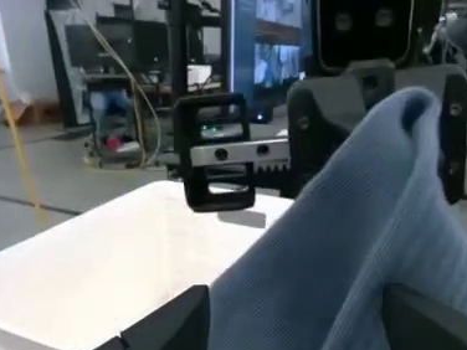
- the fabric located at <378, 286> horizontal offset from tool tip: right: 22 mm
- the fabric located at <378, 286> vert. offset from the tool axis, wrist cam: up: 4 mm
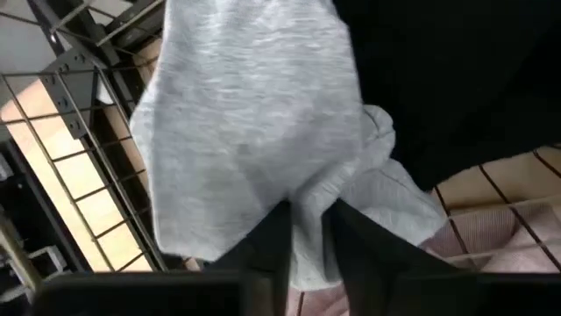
- the pale grey cloth located at <254, 132> horizontal offset from tool tip: left: 20 mm
- the pale grey cloth located at <254, 132> vert. offset from the tool axis, wrist cam: up: 31 mm
